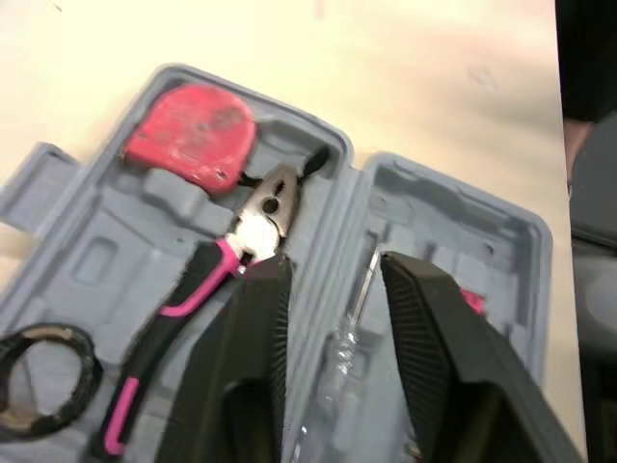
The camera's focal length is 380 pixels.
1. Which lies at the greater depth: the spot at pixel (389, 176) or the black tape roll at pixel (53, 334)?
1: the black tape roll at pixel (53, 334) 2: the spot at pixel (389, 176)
2
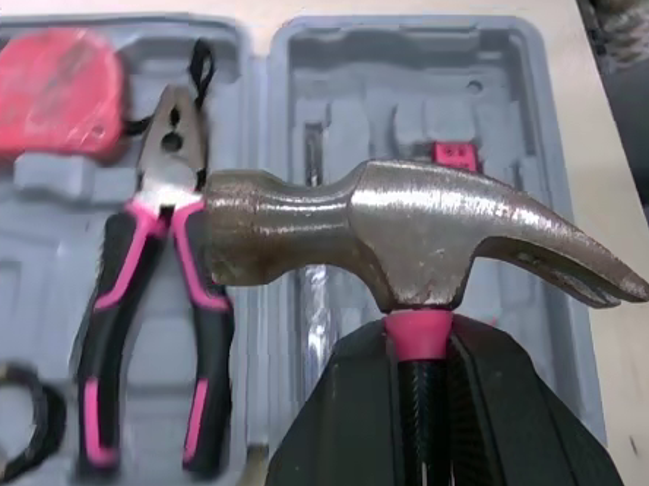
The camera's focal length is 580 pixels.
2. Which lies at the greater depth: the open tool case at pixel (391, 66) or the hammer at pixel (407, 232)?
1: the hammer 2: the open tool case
2
